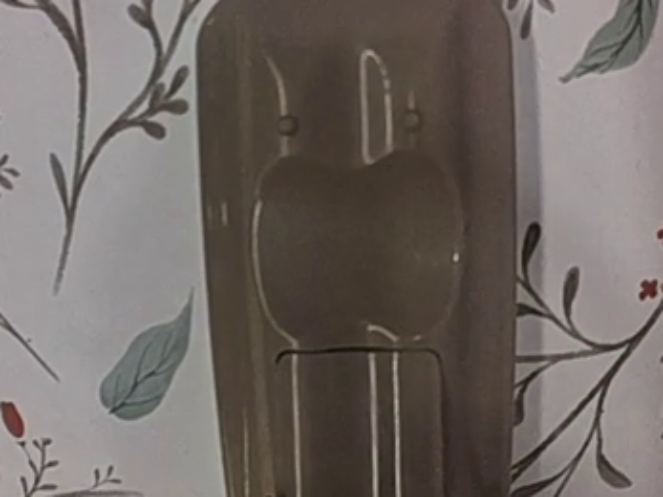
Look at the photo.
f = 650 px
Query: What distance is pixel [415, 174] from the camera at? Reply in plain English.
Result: The depth of pixel [415, 174] is 9 cm.
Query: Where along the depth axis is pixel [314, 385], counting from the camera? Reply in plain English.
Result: From the viewpoint of this photo, pixel [314, 385] is 9 cm away.
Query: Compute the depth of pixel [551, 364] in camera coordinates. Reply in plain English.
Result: In camera coordinates, pixel [551, 364] has a depth of 11 cm.
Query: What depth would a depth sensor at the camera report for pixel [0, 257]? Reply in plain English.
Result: Seen from the camera, pixel [0, 257] lies at a depth of 12 cm.
